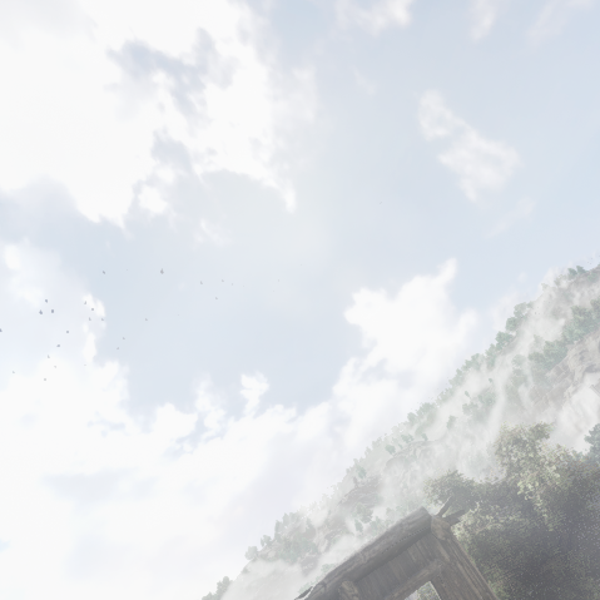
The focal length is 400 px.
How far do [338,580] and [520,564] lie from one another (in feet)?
40.6

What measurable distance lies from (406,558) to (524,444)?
16573mm

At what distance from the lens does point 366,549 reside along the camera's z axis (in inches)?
349

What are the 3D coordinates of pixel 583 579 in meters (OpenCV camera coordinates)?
(11.88, 11.48, 16.61)

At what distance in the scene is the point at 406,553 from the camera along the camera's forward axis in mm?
8692

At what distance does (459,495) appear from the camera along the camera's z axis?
72.9ft

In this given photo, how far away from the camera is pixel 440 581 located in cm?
826

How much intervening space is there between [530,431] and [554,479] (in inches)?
171

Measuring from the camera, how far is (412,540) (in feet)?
28.7

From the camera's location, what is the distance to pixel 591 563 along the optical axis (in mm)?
19426

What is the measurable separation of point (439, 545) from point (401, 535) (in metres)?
0.79

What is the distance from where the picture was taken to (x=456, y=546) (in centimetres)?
856

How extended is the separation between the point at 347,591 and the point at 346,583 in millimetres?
140

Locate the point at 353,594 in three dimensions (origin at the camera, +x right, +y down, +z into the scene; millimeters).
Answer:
(1172, 5796, 8426)

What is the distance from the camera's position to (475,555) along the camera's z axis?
18.0m

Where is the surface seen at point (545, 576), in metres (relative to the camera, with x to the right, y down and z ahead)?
(10.77, 11.86, 17.45)

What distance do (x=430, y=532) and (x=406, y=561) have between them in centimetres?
75

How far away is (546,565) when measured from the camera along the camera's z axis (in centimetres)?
1725
